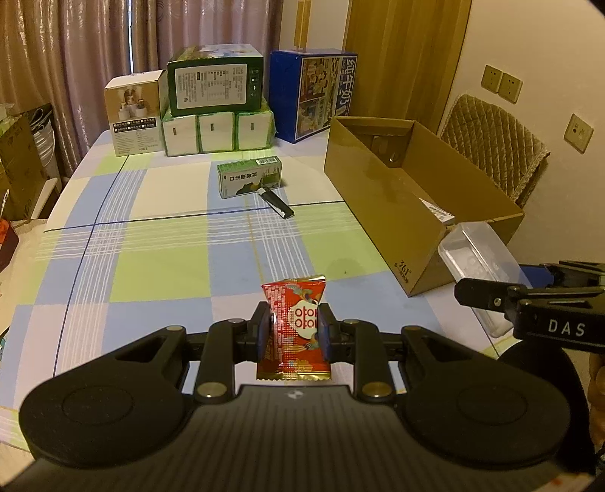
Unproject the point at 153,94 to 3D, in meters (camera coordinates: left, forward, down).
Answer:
(0.314, 0.511, -0.325)

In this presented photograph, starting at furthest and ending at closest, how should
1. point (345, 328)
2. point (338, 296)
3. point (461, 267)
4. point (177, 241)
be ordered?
point (177, 241) > point (338, 296) > point (461, 267) > point (345, 328)

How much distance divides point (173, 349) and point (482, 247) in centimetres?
20.0

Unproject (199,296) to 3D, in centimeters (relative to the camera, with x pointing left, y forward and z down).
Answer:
(12.7, 35.3, 7.4)

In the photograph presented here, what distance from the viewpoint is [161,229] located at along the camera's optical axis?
43.8cm

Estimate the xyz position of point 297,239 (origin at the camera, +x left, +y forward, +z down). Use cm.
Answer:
(-0.4, 45.1, -0.2)

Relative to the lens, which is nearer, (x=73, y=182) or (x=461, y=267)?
(x=461, y=267)

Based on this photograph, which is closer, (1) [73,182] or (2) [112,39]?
(1) [73,182]

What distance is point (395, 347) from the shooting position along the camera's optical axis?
9.2 centimetres

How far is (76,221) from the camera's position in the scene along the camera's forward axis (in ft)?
1.39

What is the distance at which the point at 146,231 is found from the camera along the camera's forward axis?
1.410 feet

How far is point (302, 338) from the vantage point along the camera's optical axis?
0.15 meters

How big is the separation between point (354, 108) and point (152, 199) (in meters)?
0.72

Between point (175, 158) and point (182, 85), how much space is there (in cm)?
17.2

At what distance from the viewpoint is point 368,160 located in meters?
0.42

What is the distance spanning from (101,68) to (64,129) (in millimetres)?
418

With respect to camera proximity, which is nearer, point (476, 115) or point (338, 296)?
point (338, 296)

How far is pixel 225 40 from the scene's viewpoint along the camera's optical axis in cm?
123.5

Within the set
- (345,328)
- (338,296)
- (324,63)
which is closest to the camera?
(345,328)

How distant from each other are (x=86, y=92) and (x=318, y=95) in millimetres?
1419

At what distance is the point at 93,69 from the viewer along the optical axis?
3.452ft

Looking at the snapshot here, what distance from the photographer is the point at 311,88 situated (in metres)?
0.62

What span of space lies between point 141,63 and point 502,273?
1684 millimetres
